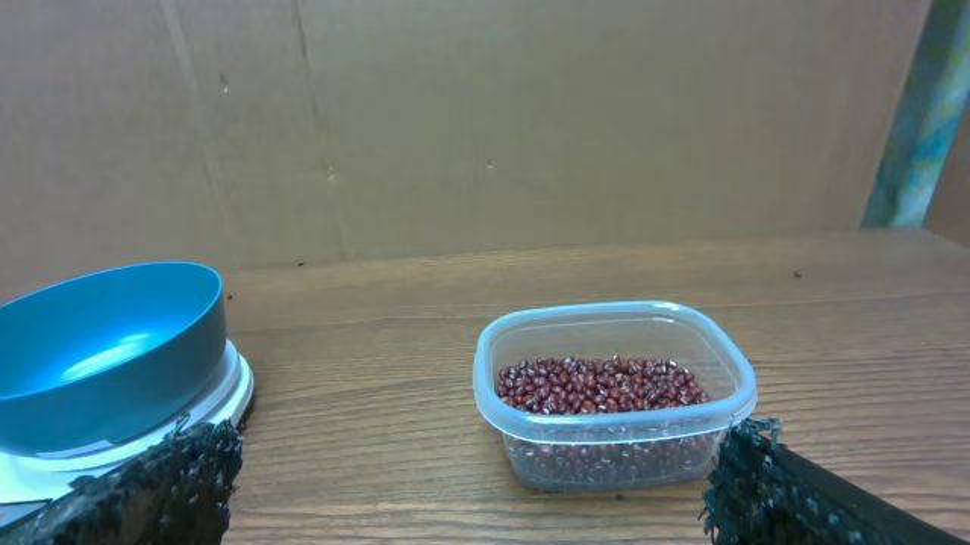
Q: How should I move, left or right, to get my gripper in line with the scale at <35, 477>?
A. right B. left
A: B
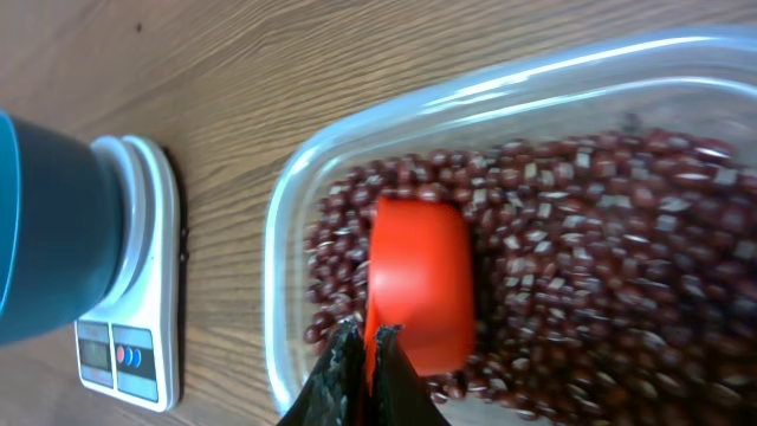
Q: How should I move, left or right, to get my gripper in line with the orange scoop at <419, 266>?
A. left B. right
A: B
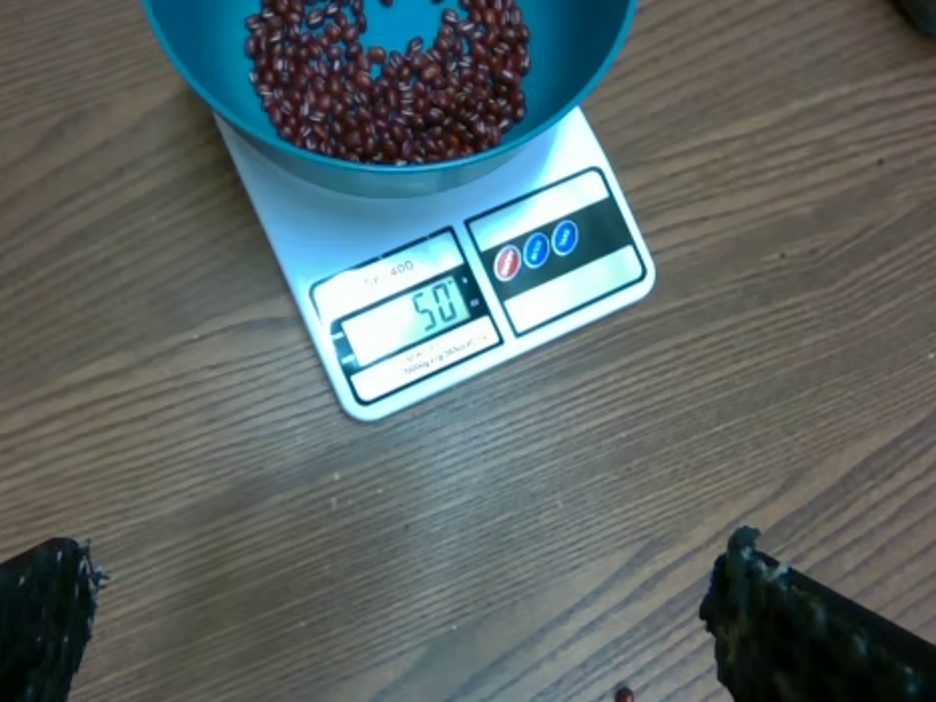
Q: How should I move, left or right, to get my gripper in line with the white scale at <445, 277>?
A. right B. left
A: A
